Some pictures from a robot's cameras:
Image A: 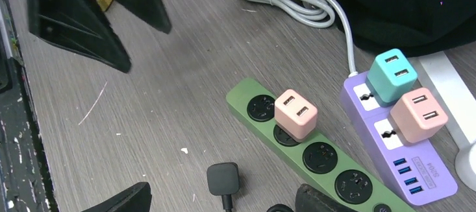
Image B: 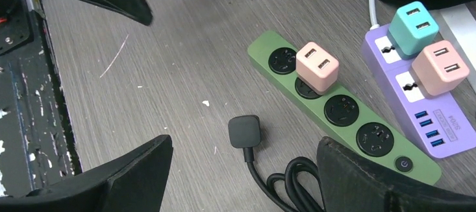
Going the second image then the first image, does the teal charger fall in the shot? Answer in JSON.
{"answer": "yes"}
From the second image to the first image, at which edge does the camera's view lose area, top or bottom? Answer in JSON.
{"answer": "bottom"}
